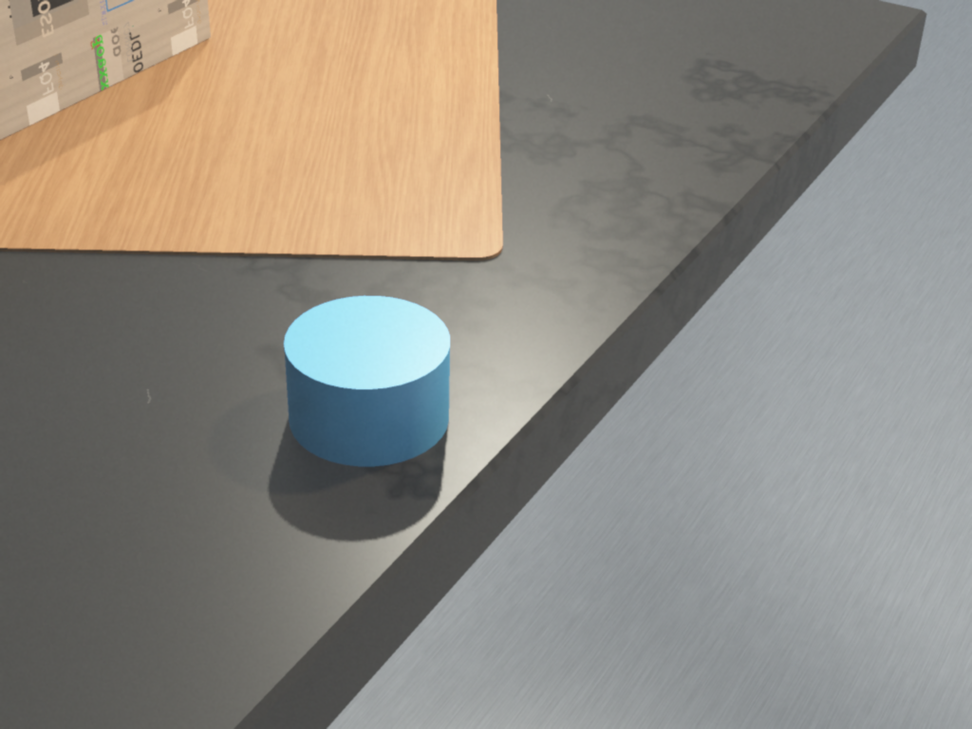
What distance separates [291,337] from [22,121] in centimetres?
19.9

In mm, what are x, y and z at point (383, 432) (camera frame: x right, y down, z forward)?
(-26, 17, 376)

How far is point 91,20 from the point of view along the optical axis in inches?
21.28

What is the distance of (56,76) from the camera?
1.754 feet

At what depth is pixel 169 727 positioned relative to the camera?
0.31 meters

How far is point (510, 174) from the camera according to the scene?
51.5cm

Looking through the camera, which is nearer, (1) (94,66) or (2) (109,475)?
(2) (109,475)

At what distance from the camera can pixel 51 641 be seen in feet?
1.08

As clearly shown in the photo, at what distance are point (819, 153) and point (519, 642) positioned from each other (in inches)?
33.26

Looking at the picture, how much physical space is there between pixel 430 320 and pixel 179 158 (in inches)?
6.42

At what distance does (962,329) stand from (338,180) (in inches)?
55.75

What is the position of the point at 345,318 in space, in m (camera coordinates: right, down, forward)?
(-0.037, -0.012, 0.393)

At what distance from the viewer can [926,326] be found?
1.78 metres

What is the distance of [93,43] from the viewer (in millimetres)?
545

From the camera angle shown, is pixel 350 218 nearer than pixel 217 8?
Yes

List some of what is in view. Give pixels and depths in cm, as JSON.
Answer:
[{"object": "cylinder", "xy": [367, 380], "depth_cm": 37.1}]

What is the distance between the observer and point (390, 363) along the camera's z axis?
0.38 metres

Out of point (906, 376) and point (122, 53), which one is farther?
point (906, 376)
